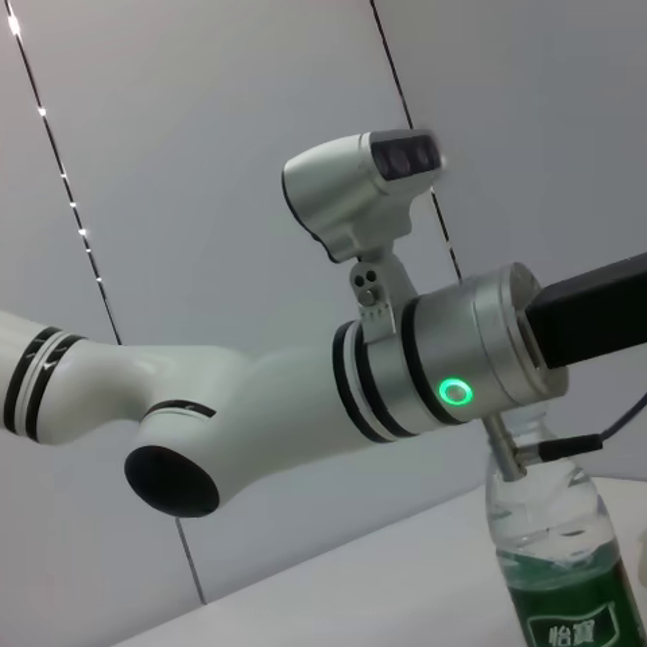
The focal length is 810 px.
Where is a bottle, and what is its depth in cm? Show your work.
Position in the image: (549, 519)
Edge pixels: (503, 572), (615, 538)
Apparent size = sqrt((615 - 503)^2 + (572 - 538)^2) = 117 px
Real size ≈ 5.7 cm
Distance = focal length * real size / apparent size = 810 * 5.7 / 117 = 39.5 cm
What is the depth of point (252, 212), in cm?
92.1
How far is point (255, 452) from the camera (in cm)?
40.7
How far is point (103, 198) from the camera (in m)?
0.879
